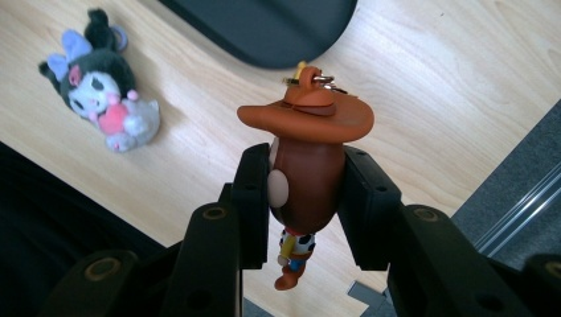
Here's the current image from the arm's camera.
Q1. how far is the point at [97, 161] from the point at [242, 177] in real life
A1. 313 millimetres

Q2. From the camera, how far is the point at [125, 281]?
A2. 53 millimetres

Q3. Guess how far the point at [242, 177] is from the lens.
A3. 82 millimetres

